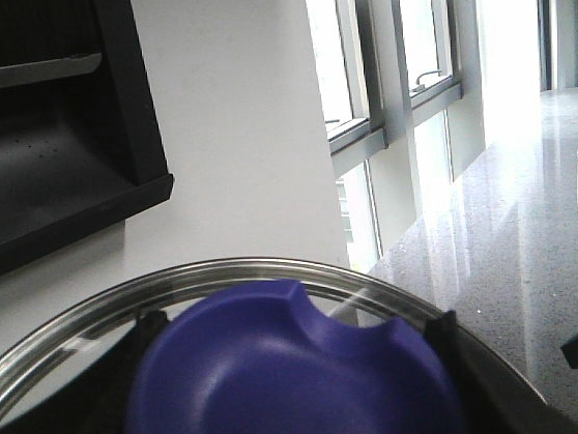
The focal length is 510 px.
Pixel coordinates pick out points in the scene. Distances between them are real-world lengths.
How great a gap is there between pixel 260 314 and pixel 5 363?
0.096m

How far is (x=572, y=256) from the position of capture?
82.7 centimetres

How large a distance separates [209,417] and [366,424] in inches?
1.02

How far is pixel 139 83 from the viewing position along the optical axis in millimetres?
399

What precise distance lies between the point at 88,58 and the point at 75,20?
28mm

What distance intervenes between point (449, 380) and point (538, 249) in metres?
0.879

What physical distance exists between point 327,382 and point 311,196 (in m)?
0.659

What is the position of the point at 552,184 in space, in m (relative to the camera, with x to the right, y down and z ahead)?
(0.586, -0.072, 1.130)

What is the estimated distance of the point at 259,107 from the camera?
638mm

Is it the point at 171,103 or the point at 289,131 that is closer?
the point at 171,103

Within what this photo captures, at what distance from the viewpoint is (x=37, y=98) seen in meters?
0.383

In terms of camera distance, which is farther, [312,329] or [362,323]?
[362,323]

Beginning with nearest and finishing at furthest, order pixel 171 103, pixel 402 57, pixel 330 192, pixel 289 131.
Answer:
pixel 171 103 < pixel 289 131 < pixel 330 192 < pixel 402 57

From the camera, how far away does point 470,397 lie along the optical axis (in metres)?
0.085

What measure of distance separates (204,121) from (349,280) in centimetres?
41.6

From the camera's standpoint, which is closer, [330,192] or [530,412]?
[530,412]

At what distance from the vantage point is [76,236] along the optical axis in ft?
1.237

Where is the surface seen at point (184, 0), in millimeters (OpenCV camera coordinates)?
(-107, -222, 525)

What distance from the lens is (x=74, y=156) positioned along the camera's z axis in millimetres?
398

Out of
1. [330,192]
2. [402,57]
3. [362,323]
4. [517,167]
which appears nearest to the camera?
[362,323]

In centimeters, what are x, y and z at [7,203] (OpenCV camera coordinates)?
(-18.9, -0.9, 35.1)

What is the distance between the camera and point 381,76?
65.33 inches

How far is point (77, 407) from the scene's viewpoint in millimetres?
74
